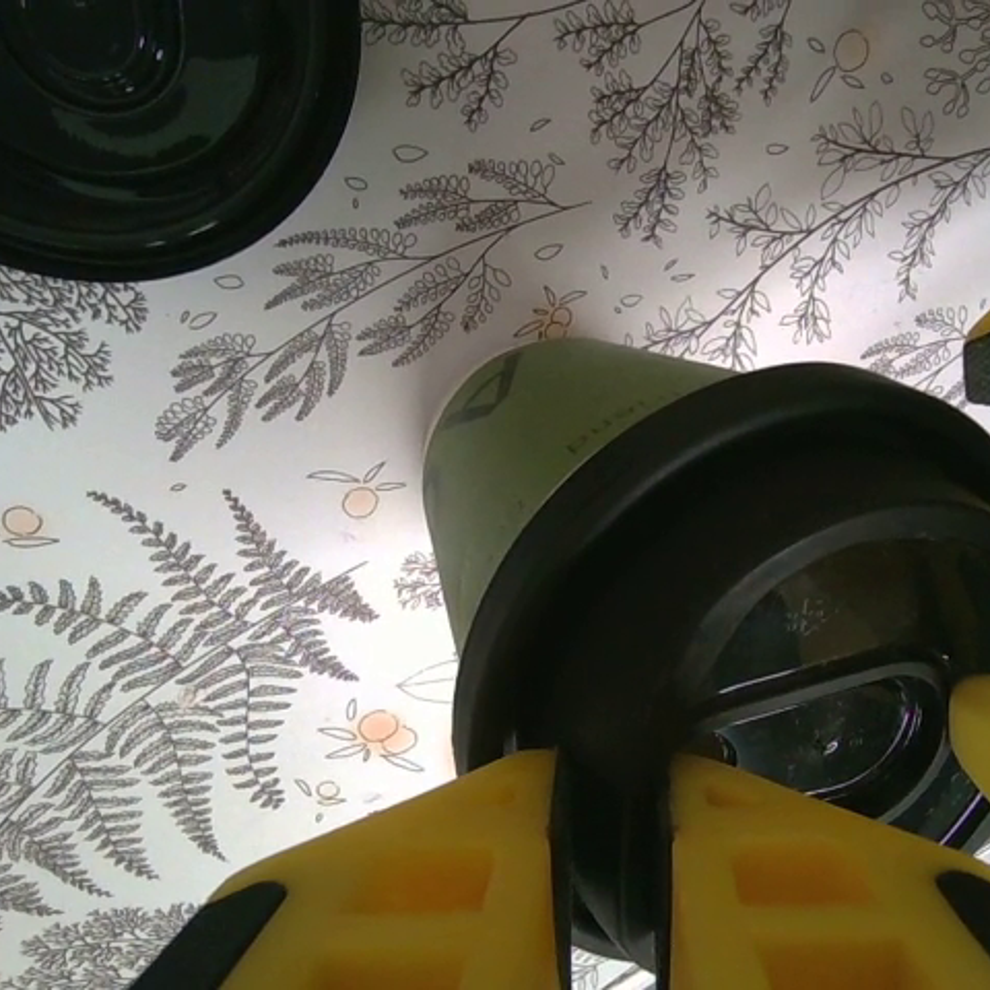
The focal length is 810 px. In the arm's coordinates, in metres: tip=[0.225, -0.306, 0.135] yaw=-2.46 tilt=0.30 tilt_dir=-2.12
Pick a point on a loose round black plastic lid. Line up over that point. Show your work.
Loose round black plastic lid: at (114, 104)
Where the gripper would land: (610, 790)
Gap right in the picture ≈ -0.061 m
Gap up in the picture ≈ 0.084 m
Picture right, in the arm's axes = (cos(yaw), sin(yaw)) = (cos(-2.46), sin(-2.46)) = (-0.777, -0.630)
Picture up, in the arm's axes = (-sin(yaw), cos(yaw)) = (0.630, -0.777)
Move = gap right * picture right + gap up * picture up = -0.061 * (-0.777, -0.630) + 0.084 * (0.630, -0.777) = (0.100, -0.027) m
New position = tip + move = (0.225, -0.306) + (0.100, -0.027) = (0.325, -0.333) m
Length of the move = sqrt(0.100^2 + (-0.027)^2) = 0.104 m
Lined up before moving (within 0.02 m)? 0.104 >= 0.02, so no
